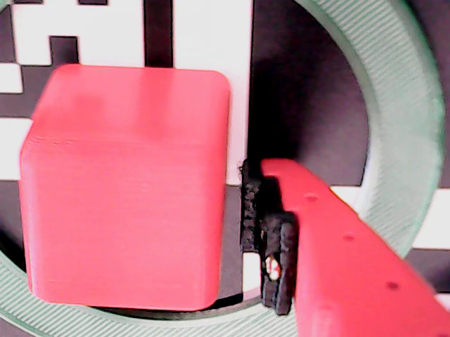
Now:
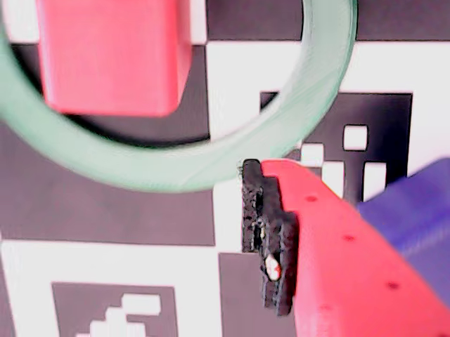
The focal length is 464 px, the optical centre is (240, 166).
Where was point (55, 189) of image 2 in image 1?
out of view
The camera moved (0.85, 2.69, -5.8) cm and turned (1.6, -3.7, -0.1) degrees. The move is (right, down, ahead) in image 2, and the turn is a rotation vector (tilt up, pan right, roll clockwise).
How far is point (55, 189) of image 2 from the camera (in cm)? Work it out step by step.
In image 1: out of view, so can't triangulate
Depth by eye ≈ 13.0 cm
